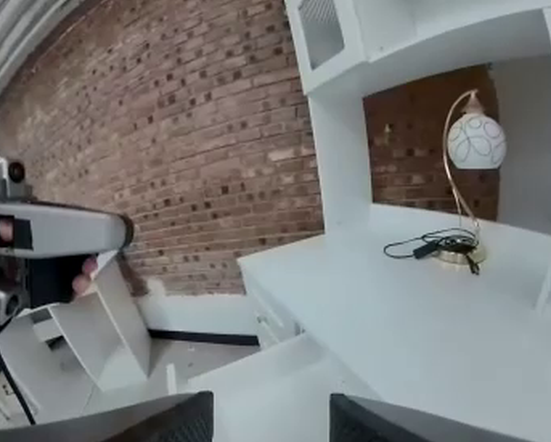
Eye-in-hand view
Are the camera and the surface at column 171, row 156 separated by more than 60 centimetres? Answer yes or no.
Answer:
yes
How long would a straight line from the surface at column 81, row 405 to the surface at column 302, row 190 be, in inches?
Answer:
76 inches
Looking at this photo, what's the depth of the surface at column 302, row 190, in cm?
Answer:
119 centimetres
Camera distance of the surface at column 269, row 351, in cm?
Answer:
41 centimetres
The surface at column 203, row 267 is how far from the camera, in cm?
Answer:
144 centimetres
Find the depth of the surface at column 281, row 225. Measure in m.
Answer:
1.25 metres
